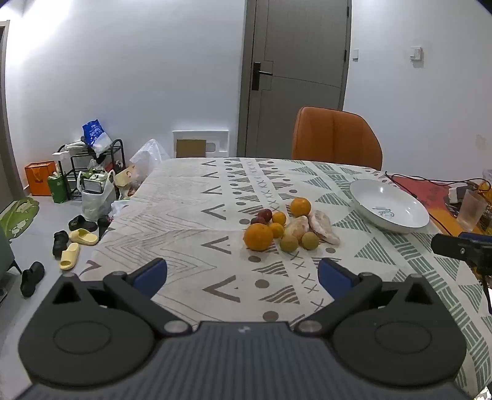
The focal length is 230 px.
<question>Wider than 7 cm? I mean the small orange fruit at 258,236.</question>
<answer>No</answer>
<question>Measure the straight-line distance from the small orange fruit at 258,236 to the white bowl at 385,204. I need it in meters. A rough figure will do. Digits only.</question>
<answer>0.35</answer>
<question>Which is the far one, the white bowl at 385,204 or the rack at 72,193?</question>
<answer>rack</answer>
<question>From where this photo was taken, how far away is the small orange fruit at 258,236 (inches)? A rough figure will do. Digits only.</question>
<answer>13</answer>
